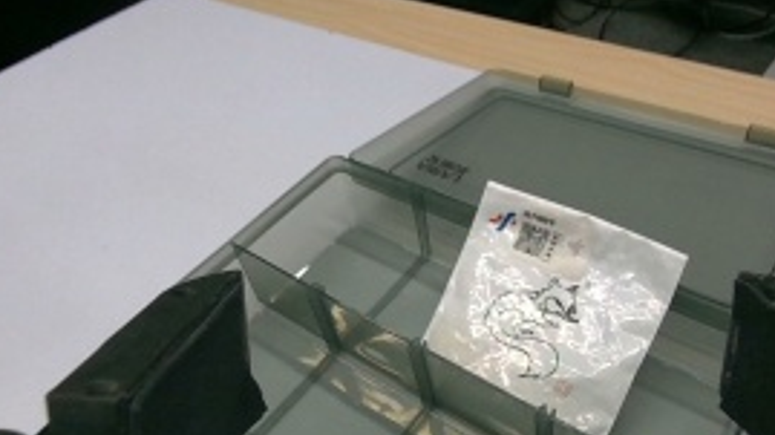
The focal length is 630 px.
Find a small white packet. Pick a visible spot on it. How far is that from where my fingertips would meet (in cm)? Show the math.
Where the fingertips would meet: pixel (480, 315), depth ≈ 11.2 cm
Small white packet: pixel (557, 295), depth ≈ 22.3 cm
Ahead = object depth − fingertip depth = 22.3 − 11.2 = 11.1 cm
Right of the fingertips ≈ 3.7 cm
Down from the fingertips ≈ 0.1 cm
Total distance = √(ahead² + right² + down²) = √(11.1² + 3.7² + 0.1²) = 11.7 cm
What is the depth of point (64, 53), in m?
0.484
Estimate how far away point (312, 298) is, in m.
0.235
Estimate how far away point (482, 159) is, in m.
0.309
